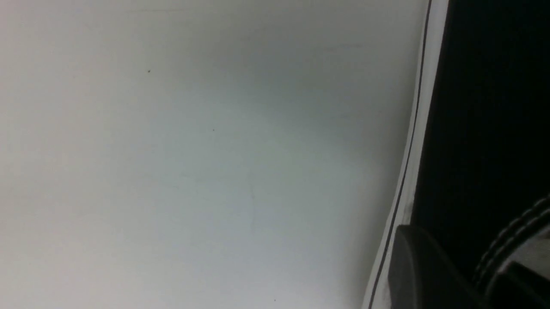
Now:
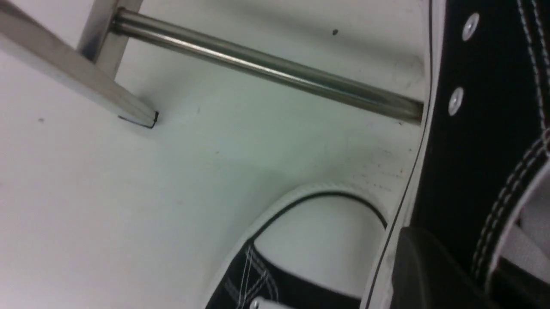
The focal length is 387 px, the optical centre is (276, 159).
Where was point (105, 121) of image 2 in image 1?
out of view
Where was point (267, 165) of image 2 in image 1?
out of view
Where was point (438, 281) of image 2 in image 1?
on the gripper
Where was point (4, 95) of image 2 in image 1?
out of view
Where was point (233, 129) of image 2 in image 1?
out of view
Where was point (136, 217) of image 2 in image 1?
out of view
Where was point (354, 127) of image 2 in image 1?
out of view
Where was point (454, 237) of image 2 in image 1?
on the gripper
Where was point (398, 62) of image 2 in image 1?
out of view
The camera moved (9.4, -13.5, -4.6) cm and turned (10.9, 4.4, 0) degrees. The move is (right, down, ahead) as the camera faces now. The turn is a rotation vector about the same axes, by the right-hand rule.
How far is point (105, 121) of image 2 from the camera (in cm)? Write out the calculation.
Match in image 1: out of view, so can't triangulate
Estimated depth ≈ 24.1 cm
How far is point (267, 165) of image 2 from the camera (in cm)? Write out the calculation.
Match in image 1: out of view, so can't triangulate
Estimated depth ≈ 24.4 cm
